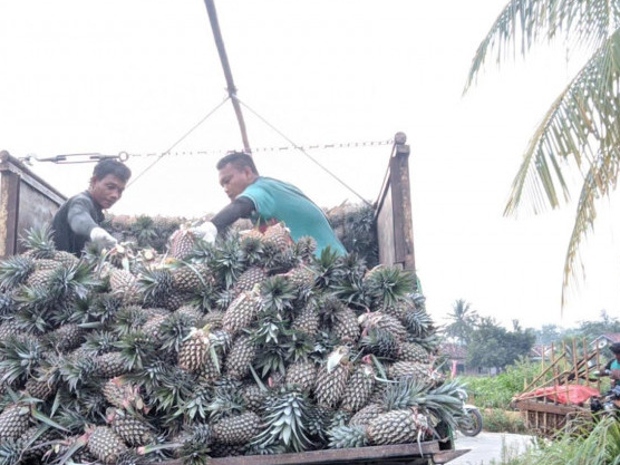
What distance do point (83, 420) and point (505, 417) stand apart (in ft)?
43.5

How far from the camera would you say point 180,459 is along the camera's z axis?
6.71 feet

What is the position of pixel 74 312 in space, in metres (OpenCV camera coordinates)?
(-1.05, 0.36, 2.70)

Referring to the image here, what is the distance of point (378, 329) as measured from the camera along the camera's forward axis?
2.51 metres

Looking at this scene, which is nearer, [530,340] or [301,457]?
[301,457]

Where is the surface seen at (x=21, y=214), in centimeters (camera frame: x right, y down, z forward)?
(-169, -10, 355)

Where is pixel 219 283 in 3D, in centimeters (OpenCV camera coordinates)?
(-42, 24, 282)

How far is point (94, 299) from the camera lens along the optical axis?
2.71 meters

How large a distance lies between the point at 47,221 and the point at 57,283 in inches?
59.1

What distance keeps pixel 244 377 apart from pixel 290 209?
1.70 m

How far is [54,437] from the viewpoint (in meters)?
2.26

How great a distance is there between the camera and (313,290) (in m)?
2.64

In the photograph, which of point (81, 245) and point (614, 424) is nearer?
point (81, 245)

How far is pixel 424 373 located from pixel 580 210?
444 cm

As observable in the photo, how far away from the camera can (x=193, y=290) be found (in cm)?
277

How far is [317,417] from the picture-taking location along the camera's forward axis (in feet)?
7.21

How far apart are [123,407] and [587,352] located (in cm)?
1092

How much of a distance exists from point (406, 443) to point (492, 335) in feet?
165

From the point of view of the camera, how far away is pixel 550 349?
44.4 ft

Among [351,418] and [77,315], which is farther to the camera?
[77,315]

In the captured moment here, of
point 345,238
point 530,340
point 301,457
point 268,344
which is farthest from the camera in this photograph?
point 530,340

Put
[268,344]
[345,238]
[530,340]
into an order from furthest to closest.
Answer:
[530,340] > [345,238] > [268,344]

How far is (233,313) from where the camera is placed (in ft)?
8.09
